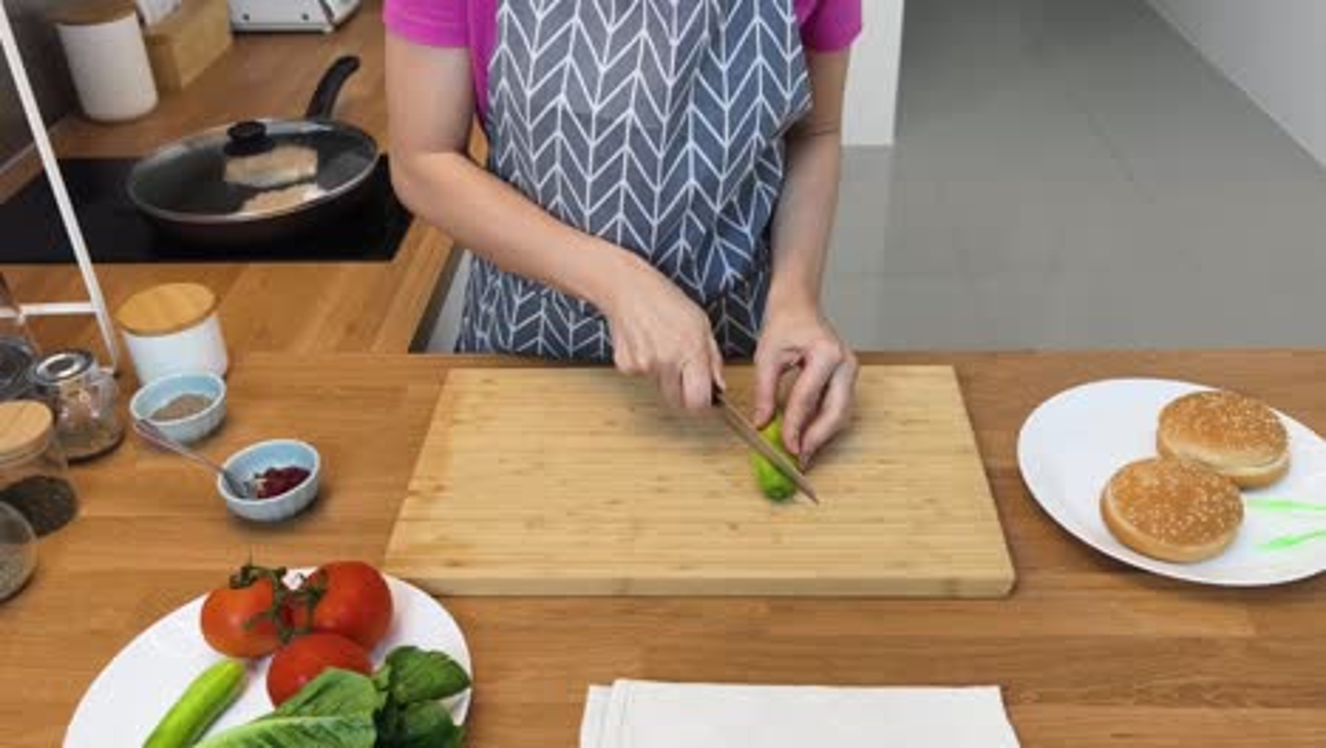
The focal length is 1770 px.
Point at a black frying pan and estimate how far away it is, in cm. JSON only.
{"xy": [233, 205], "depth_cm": 189.6}
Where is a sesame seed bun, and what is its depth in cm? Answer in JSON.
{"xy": [1171, 508], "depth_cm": 123.1}
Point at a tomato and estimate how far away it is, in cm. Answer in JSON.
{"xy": [313, 664], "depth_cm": 110.4}
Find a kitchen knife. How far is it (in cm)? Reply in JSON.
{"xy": [760, 446], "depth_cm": 127.9}
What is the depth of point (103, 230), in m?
1.882
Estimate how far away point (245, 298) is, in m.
1.715
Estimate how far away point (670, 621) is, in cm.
121.4
